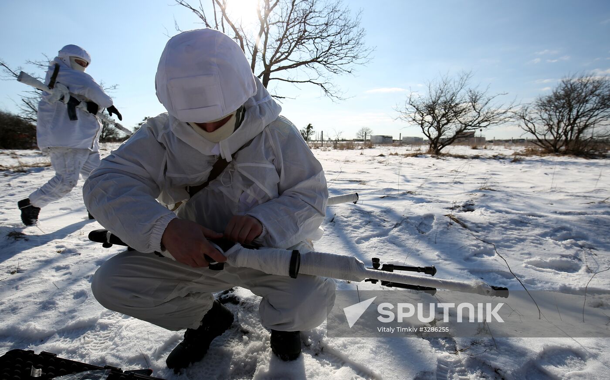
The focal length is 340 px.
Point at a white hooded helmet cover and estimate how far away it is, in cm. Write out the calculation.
Pixel: (202, 76)
Edge pixels: (155, 79), (252, 74)
Apparent span = √((252 - 155)² + (79 - 74)²) = 97 px
Actual span ≈ 25.1 cm
Depth = focal length × actual span / apparent span = 340 × 25.1 / 97 = 88.0 cm
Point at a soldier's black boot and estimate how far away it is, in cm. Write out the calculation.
Pixel: (200, 337)
Edge pixels: (171, 368), (227, 308)
Apparent span = √((227 - 171)² + (368 - 308)²) = 82 px
Actual span ≈ 24.5 cm
Depth = focal length × actual span / apparent span = 340 × 24.5 / 82 = 101.6 cm
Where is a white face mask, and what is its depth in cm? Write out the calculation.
Pixel: (218, 132)
Edge pixels: (199, 134), (234, 127)
Apparent span = √((234 - 199)² + (134 - 127)²) = 36 px
Actual span ≈ 10.1 cm
Depth = focal length × actual span / apparent span = 340 × 10.1 / 36 = 95.4 cm
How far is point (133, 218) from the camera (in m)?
0.858
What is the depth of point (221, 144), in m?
0.961
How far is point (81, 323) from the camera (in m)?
1.139
